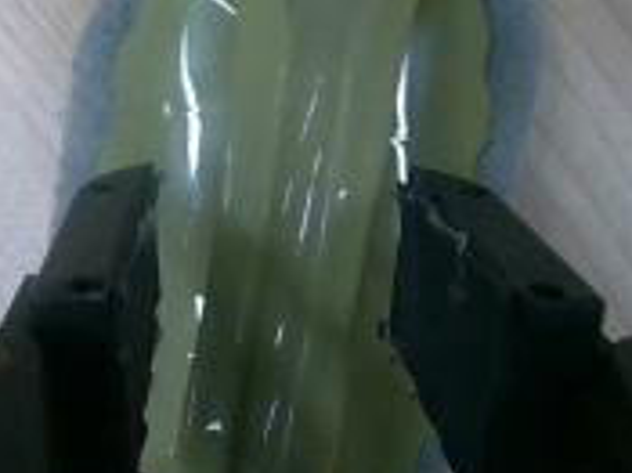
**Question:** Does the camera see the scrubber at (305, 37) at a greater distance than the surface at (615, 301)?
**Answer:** No

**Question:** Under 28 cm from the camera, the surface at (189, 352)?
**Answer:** Yes

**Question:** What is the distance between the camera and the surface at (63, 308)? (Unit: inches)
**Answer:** The depth is 2.8 in.

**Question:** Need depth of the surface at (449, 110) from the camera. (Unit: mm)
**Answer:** Looks like 116 mm.

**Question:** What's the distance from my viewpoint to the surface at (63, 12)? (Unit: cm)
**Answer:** It's roughly 14.8 cm from the lens.

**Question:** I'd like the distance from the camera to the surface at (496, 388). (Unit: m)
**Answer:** It's about 0.080 m away.

